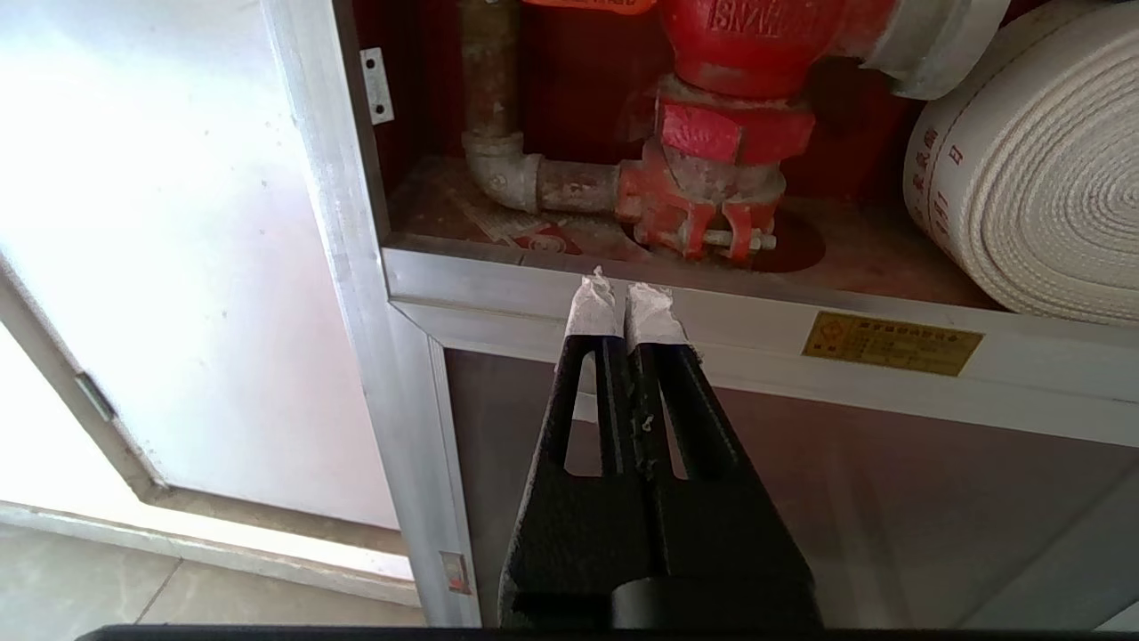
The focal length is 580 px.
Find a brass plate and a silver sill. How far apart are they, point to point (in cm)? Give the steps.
Brass plate: pixel (891, 343), depth ≈ 32.9 cm
Silver sill: pixel (498, 285), depth ≈ 35.7 cm
Offset in the image plane ≈ 23.1 cm
Depth offset = 35.7 - 32.9 = 2.8 cm
Distance = sqrt(offset in the image plane^2 + depth offset^2) = sqrt(23.1^2 + 2.8^2) = 23.3 cm
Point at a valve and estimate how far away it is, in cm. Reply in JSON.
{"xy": [738, 53], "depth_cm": 29.0}
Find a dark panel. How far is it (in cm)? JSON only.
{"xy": [891, 499], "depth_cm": 41.4}
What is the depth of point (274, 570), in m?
1.132
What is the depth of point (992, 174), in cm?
29.7
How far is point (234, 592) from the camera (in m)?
1.129
